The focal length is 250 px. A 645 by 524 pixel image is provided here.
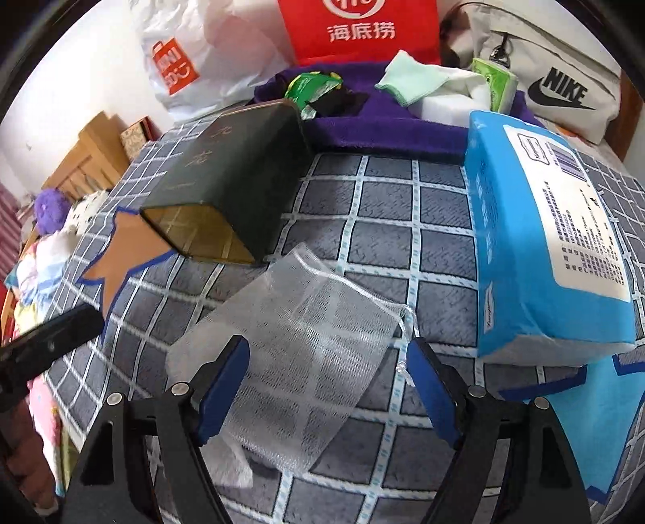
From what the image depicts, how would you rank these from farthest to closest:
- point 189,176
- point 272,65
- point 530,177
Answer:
point 272,65 → point 189,176 → point 530,177

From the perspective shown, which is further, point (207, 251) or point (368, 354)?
point (207, 251)

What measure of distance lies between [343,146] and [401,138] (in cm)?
4.9

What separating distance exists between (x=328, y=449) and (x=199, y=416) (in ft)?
0.221

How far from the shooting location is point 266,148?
5.40 inches

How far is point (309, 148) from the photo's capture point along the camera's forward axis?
7.52 inches

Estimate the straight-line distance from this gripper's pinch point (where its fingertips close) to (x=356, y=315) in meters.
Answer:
0.021

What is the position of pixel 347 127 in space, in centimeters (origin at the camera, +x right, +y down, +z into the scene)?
(1.6, -11.7, 17.2)

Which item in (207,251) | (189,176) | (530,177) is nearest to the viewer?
(530,177)

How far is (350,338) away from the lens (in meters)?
0.124

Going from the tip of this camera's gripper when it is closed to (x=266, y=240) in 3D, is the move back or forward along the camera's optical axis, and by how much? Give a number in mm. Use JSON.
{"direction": "forward", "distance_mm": 28}

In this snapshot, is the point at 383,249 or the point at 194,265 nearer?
the point at 383,249

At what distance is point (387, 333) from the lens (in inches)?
4.81

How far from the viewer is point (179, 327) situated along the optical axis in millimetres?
144

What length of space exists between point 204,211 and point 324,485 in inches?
5.86

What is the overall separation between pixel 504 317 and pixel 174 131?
0.505 meters

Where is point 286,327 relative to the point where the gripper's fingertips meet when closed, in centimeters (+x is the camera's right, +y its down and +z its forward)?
(-2.4, -0.8, 0.4)

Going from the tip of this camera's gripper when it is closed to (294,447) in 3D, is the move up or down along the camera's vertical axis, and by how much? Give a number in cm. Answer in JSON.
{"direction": "down", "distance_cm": 4.9}

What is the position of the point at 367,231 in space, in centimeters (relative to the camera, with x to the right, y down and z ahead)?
(2.5, -2.8, 15.5)

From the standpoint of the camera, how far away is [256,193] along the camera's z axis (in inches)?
5.34

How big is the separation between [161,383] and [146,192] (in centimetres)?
25.6

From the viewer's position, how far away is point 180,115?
0.334 metres

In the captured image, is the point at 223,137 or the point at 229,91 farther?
the point at 229,91

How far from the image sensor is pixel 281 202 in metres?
0.167

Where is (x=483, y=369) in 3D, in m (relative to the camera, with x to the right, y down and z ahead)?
(0.079, 0.048, 0.102)

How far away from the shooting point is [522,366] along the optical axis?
96 mm

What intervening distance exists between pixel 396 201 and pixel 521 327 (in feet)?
0.404
